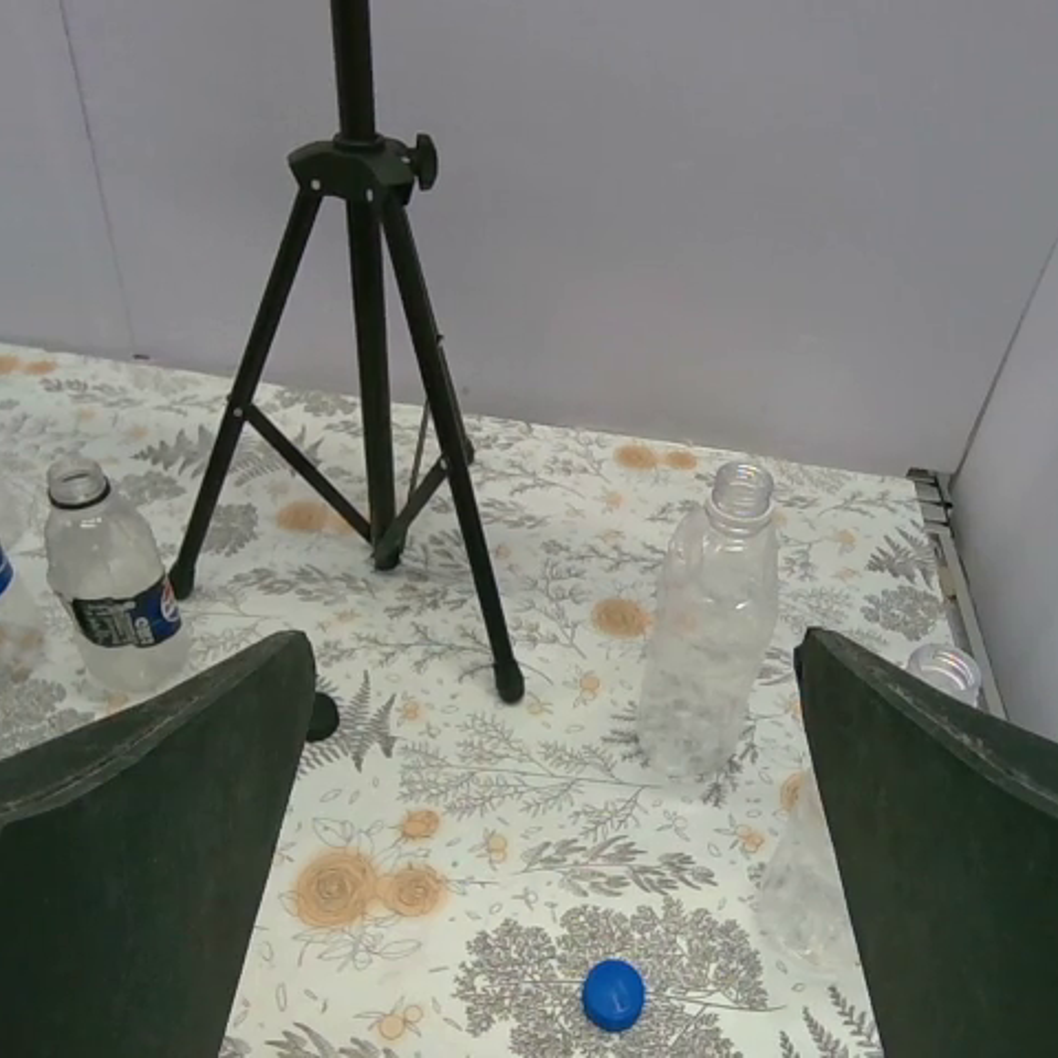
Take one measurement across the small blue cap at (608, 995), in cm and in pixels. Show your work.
Physical size ≈ 3.0 cm
Opposite edges: (583, 995), (644, 995)
Size in the image = 644 - 583 = 61 px
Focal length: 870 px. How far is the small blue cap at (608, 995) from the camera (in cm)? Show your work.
Distance = focal length · physical size / size in the image = 870 · 3.0 / 61 = 42.8 cm
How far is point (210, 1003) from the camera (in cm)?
10.7
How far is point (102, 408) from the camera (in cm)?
77.2
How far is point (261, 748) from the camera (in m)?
0.124
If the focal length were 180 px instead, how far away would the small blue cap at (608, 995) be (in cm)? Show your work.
Distance = focal length · physical size / size in the image = 180 · 3.0 / 61 = 8.9 cm
